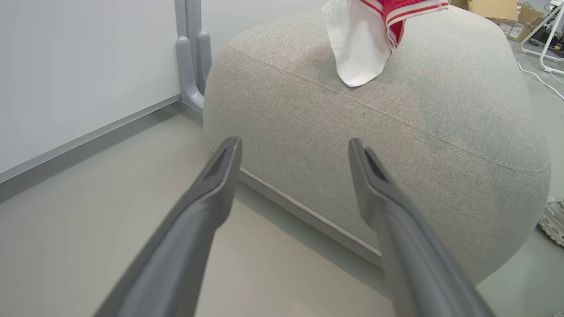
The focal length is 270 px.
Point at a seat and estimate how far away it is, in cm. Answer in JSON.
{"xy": [402, 123], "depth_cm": 34.9}
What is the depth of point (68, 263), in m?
0.43
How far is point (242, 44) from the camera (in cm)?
45.5
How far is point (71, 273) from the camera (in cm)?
42.1
